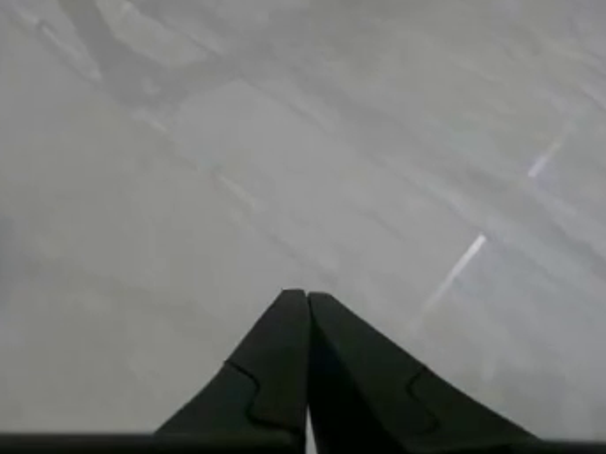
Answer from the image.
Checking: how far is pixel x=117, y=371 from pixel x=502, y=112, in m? 0.254
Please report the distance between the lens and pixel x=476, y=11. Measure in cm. 31.5
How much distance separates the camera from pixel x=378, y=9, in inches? 13.2
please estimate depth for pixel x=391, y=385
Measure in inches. 2.7
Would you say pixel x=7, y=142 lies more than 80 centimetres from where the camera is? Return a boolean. False
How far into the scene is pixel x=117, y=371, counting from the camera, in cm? 32.6
